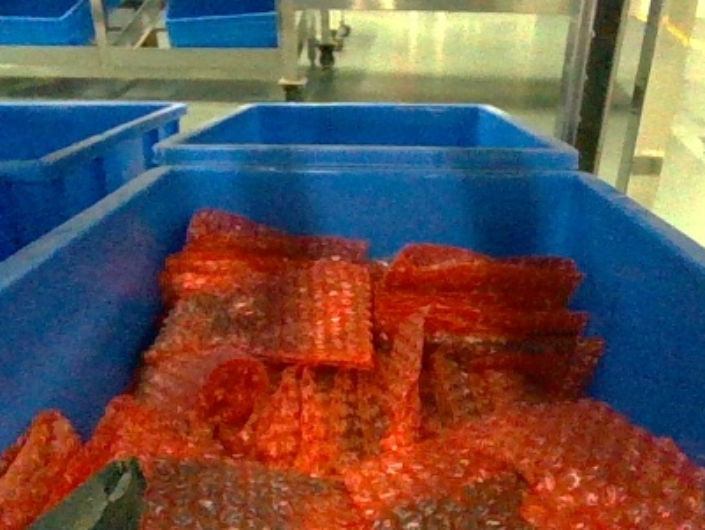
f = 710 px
Estimate depth: pixel (x=595, y=448). ~29.3 centimeters.
Report the depth value at pixel (x=259, y=270). ~50.9 centimeters.
How far away from the viewer does pixel (x=588, y=432) sit? ~30.7 centimeters.
Pixel (x=312, y=217) closer than pixel (x=422, y=316)? No.
